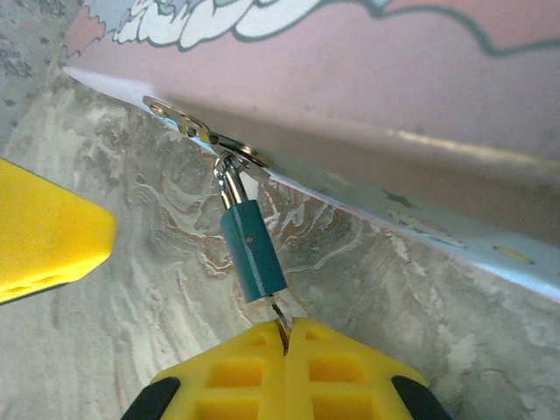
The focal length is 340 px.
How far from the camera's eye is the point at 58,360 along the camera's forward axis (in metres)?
0.201

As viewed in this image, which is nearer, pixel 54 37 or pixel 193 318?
pixel 193 318

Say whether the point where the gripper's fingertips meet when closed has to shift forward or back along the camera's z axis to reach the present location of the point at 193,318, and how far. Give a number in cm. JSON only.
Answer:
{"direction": "forward", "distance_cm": 5.0}

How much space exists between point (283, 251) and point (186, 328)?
5.6cm

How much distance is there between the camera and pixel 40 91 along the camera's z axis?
1.554ft

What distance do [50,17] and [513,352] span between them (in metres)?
0.704

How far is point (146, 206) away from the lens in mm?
198

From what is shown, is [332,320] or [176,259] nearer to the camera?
[332,320]

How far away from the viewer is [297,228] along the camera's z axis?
127 mm

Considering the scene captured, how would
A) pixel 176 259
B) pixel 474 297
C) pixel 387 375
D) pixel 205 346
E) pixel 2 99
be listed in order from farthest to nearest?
pixel 2 99, pixel 176 259, pixel 205 346, pixel 474 297, pixel 387 375

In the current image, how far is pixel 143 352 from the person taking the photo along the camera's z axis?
0.156m

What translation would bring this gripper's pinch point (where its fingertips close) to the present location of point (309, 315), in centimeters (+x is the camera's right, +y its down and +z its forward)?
(0.8, -0.1, 1.8)

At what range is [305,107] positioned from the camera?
6.1 cm

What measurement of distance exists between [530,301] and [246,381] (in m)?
0.068

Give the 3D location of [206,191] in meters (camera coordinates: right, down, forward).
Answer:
(-0.037, -0.009, 0.168)

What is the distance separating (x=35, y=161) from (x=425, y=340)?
1.409 feet

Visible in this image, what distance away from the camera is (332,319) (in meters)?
0.107

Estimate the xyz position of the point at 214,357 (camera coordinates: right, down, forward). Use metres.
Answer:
(-0.014, 0.031, 0.072)

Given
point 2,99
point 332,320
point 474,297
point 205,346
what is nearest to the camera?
point 474,297

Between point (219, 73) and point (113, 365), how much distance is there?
0.156 meters

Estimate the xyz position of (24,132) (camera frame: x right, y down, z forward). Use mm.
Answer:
(-344, -103, 452)

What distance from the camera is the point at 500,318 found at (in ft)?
0.266

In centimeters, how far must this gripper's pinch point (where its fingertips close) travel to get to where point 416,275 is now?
4.1

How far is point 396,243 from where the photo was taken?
103mm

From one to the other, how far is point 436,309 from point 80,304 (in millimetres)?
204

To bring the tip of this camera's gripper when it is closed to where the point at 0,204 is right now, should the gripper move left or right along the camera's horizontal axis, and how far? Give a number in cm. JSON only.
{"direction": "left", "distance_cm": 5.4}

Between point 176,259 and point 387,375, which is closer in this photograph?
point 387,375
